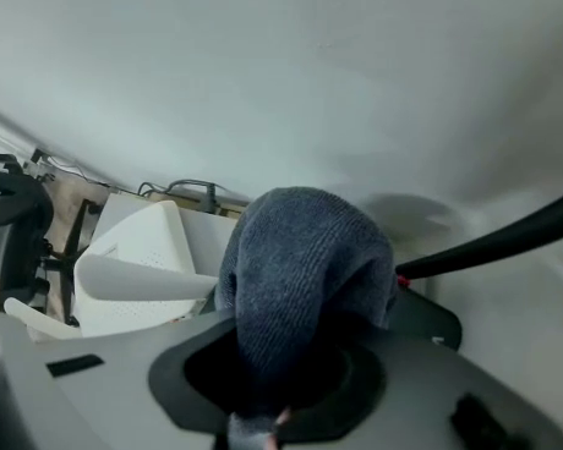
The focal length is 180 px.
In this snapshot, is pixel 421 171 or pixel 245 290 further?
pixel 421 171

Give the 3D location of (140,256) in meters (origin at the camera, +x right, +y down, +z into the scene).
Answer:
(-0.136, 0.032, 0.150)

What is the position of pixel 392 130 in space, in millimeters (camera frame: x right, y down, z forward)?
(65, -54, 91)

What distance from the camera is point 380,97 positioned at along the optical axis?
78 mm

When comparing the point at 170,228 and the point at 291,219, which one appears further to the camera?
the point at 170,228

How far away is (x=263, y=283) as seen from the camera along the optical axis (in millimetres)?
70

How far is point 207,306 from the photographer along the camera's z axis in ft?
0.408

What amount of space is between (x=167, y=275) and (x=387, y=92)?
15.3cm

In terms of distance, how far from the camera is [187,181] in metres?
0.247

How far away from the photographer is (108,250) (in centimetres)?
15.7

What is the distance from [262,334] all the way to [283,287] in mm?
22

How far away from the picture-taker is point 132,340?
5.0cm

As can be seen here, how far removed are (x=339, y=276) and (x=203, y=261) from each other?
0.150 m

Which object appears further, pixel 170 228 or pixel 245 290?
pixel 170 228

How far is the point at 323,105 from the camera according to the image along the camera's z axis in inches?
3.68

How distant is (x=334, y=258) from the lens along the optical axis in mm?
70

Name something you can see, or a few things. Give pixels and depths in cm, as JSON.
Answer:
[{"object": "white router", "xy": [141, 258], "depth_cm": 14.9}, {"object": "dark blue cloth", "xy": [305, 268], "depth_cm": 6.7}]
